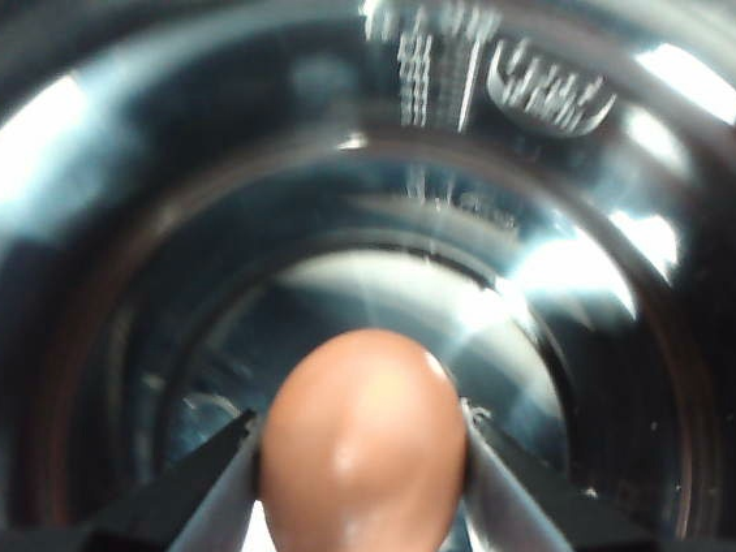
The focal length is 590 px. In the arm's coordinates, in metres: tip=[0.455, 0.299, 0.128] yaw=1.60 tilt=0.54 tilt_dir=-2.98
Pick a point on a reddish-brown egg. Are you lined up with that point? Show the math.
Reddish-brown egg: pixel (361, 495)
Going straight down, the gripper lands at: (373, 451)
Error right in the picture ≈ 0.000 m
Error up in the picture ≈ -0.006 m
Picture right, in the arm's axes = (cos(yaw), sin(yaw)) = (cos(1.60), sin(1.60)) = (-0.029, 1.000)
Picture up, in the arm's axes = (-sin(yaw), cos(yaw)) = (-1.000, -0.029)
Move = error right × picture right + error up × picture up = 0.000 × (-0.029, 1.000) + (-0.006) × (-1.000, -0.029) = (0.006, 0.000) m
Target = tip + move = (0.455, 0.299) + (0.006, 0.000) = (0.461, 0.299) m
Distance to move = √(0.006² + 0.000²) = 0.006 m
Lined up (within 0.02 m)? 0.006 < 0.02, so yes
